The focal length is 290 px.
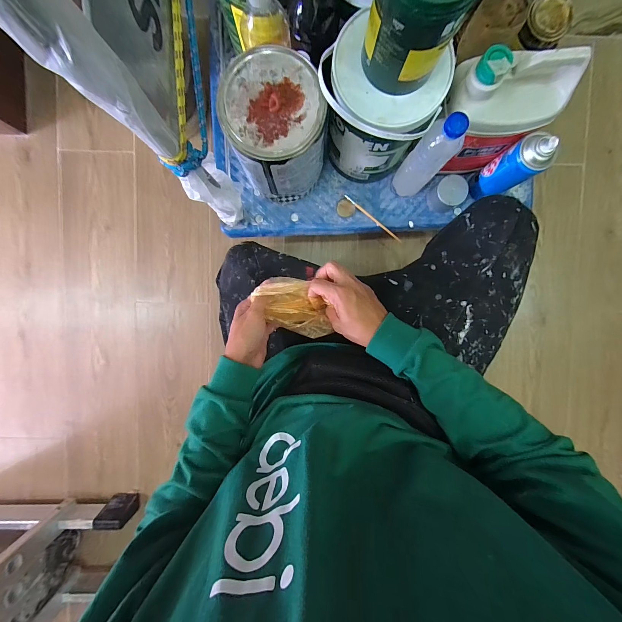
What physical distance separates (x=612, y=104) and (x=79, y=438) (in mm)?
1683

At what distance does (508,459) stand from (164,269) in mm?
816

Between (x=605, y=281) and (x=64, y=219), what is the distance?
1.484m

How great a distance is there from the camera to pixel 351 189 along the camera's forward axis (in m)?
0.620

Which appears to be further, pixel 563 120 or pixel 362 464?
pixel 563 120

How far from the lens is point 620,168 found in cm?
75.0

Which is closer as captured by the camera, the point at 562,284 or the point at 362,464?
the point at 362,464

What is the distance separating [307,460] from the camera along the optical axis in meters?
0.284

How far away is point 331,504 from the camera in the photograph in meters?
0.249

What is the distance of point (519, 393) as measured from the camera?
31.22 inches

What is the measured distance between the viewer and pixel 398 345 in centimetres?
37.2

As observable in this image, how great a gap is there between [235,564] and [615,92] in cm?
126.5

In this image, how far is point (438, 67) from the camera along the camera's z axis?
1.314ft

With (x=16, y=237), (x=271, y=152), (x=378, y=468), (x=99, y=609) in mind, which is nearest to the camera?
(x=99, y=609)

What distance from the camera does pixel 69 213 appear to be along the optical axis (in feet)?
2.558

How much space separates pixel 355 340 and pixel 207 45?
2.252 ft

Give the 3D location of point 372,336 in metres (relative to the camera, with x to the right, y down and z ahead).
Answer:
(0.083, 0.034, 0.384)

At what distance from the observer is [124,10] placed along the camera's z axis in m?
0.252

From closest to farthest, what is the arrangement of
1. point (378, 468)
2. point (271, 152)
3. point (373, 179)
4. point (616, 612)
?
1. point (616, 612)
2. point (378, 468)
3. point (271, 152)
4. point (373, 179)

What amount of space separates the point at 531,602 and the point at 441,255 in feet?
1.300

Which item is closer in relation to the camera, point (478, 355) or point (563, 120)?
point (478, 355)

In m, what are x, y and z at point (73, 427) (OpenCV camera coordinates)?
(-0.650, 0.317, 0.781)

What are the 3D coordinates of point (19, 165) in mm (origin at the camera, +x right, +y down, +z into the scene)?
(-787, -393, 773)
